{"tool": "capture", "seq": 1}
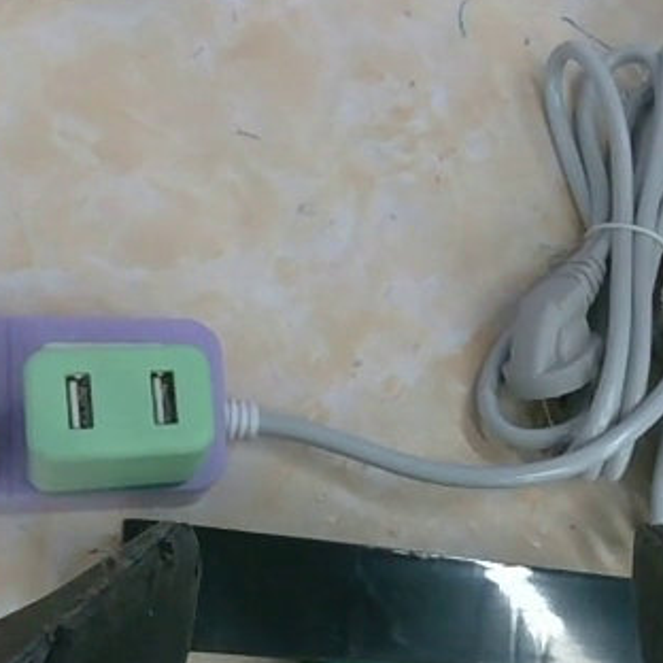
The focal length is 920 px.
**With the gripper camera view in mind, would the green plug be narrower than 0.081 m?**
yes

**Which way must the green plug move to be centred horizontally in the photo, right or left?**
right

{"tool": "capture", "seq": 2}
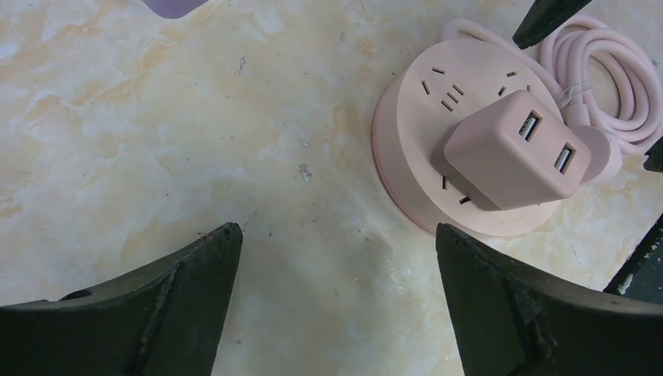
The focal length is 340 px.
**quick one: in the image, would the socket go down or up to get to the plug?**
down

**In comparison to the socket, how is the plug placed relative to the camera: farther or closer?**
closer

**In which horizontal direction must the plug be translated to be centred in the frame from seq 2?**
left

